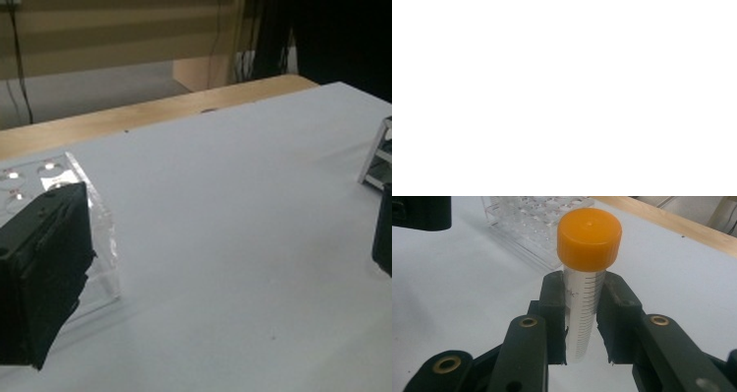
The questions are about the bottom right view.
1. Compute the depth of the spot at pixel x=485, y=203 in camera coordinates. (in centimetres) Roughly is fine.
41 centimetres
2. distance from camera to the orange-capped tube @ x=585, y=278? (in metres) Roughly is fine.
0.07 metres
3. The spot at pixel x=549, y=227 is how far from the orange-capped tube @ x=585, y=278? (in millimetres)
193 millimetres
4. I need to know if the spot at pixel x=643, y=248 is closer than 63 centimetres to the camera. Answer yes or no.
Yes
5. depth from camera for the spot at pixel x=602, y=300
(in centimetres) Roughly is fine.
9 centimetres
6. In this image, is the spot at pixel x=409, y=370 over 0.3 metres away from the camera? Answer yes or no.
No
